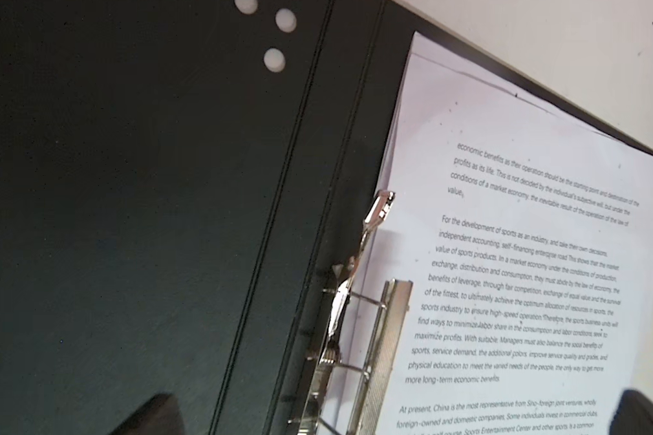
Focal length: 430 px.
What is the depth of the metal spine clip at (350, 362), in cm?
17.2
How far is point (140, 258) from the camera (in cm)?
14.6
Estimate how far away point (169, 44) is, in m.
0.144
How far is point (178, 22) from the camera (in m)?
0.145
